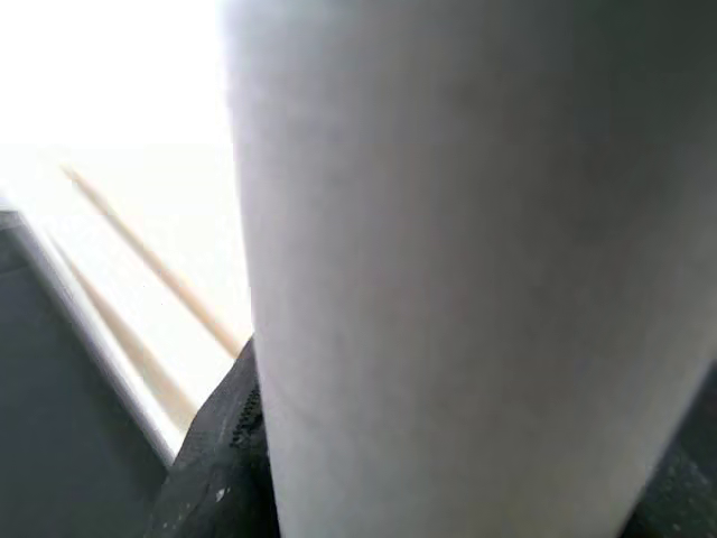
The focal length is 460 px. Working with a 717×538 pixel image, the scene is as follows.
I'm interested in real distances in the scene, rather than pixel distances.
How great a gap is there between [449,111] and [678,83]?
0.02 m

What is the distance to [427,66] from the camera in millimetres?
41

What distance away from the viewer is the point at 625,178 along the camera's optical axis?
4.3 cm

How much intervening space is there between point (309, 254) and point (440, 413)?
24 millimetres

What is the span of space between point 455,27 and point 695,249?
0.112 ft

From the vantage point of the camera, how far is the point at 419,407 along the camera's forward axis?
5.3 centimetres

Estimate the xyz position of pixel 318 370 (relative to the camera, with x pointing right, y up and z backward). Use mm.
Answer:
(-5, -13, -56)

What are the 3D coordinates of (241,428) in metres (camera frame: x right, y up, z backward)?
(-0.016, -0.023, -0.063)

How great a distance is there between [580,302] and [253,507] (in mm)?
48

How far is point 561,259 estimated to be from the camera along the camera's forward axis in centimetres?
4.5

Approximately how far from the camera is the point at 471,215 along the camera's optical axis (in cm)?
4.4

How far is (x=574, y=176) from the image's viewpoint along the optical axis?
0.04m

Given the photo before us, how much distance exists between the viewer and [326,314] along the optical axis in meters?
0.05

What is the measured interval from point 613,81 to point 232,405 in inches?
2.34

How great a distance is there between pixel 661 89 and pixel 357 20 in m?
0.03

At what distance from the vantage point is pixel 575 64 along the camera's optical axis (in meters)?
0.04

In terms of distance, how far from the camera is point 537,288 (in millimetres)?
46

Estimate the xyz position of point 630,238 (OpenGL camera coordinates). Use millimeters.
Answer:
(27, 3, -45)
